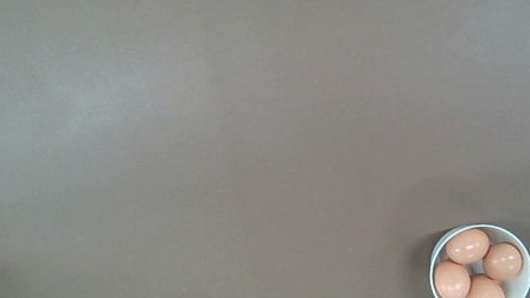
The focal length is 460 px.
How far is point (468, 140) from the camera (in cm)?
56.4
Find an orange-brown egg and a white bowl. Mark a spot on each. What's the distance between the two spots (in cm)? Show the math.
Orange-brown egg: pixel (466, 248), depth ≈ 53.0 cm
White bowl: pixel (516, 287), depth ≈ 54.4 cm
Offset in the image plane ≈ 8.2 cm
Depth offset = 54.4 - 53.0 = 1.4 cm
Straight-line distance = sqrt(offset in the image plane^2 + depth offset^2) = sqrt(8.2^2 + 1.4^2) = 8.3 cm
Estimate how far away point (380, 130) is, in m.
0.565
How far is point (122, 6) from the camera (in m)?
0.558
